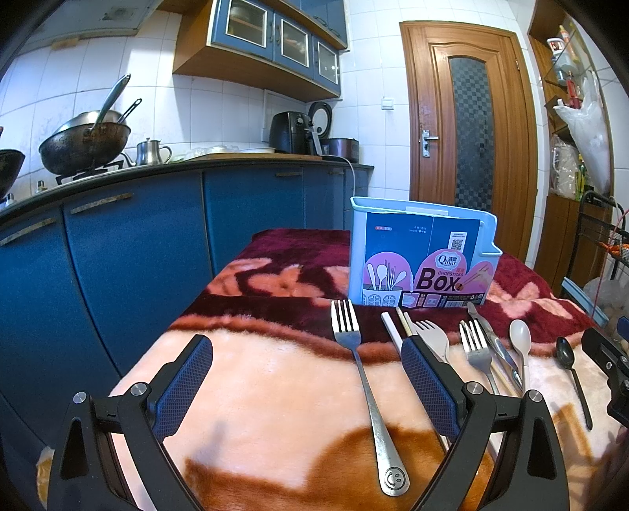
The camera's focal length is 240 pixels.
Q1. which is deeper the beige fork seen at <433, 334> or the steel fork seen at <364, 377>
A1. The beige fork

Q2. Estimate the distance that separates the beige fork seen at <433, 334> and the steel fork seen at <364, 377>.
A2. Around 3 inches

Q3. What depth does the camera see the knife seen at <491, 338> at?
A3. Around 7 inches

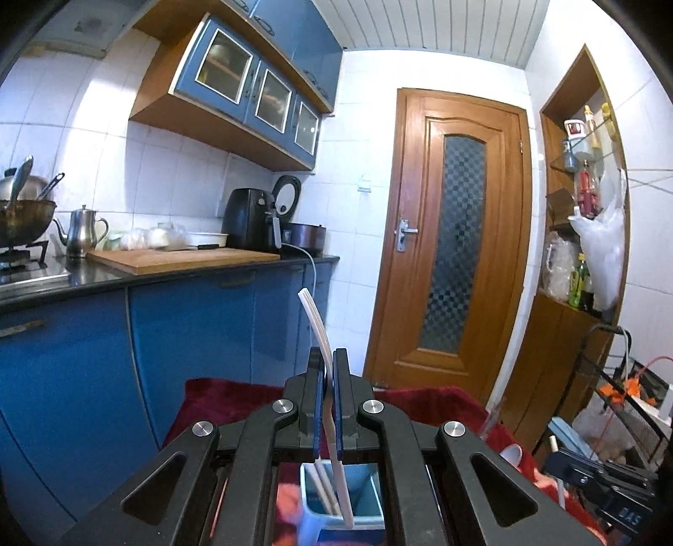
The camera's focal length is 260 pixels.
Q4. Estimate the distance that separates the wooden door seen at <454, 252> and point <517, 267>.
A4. Around 16 inches

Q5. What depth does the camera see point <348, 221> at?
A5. Around 60 inches

